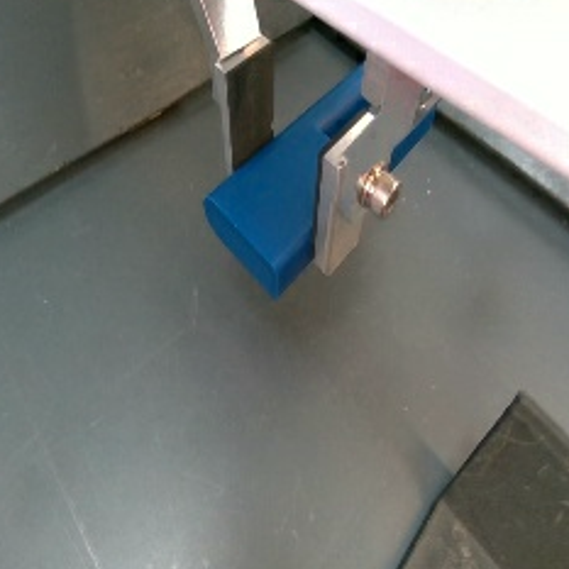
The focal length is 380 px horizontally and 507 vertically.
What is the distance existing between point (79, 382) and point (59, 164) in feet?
0.302

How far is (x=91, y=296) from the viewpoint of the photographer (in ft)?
0.566

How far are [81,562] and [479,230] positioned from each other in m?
0.217

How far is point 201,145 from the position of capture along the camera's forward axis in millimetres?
222

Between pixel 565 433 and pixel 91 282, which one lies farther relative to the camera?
pixel 91 282

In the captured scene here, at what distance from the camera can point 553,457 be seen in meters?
0.125

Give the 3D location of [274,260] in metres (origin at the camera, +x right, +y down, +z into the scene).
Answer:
(-0.003, -0.006, 0.124)

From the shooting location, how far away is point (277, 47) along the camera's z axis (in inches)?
10.66

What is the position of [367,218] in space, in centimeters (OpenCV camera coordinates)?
(4.5, -2.7, 20.8)

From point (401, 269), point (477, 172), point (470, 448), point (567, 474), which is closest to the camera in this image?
point (567, 474)

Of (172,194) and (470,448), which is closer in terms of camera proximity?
(470,448)

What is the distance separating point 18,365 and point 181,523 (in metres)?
0.087

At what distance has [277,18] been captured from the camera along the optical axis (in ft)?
0.850

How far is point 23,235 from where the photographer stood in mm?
184

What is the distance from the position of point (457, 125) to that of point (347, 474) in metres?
0.176

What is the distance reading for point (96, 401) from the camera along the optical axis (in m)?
0.152

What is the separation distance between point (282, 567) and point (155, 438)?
0.196ft

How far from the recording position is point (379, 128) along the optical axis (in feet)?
0.340

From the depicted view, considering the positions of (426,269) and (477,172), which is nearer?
(426,269)

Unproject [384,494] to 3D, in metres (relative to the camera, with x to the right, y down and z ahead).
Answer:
(0.038, 0.061, 0.148)

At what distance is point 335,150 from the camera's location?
104 mm

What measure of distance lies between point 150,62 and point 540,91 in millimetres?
210

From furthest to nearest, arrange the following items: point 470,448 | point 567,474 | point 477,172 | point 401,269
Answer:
point 477,172 > point 401,269 > point 470,448 > point 567,474
